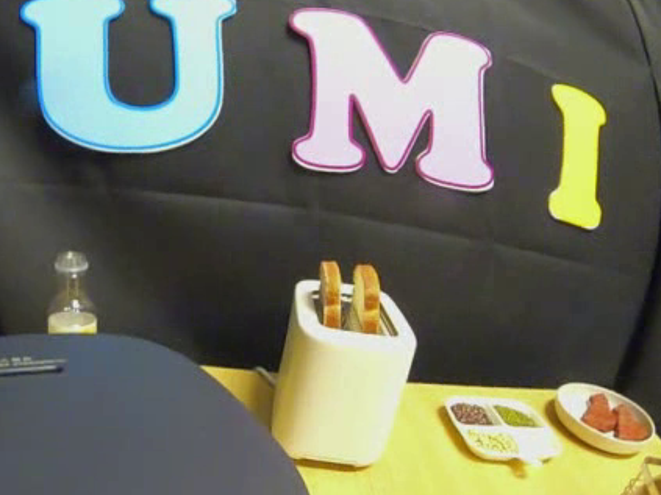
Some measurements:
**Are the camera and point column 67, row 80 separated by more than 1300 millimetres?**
no

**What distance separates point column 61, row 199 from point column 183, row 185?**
approx. 192 millimetres

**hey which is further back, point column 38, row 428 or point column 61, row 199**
point column 61, row 199

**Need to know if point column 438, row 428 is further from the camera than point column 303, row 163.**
no

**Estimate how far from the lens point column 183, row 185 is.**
approx. 728 millimetres

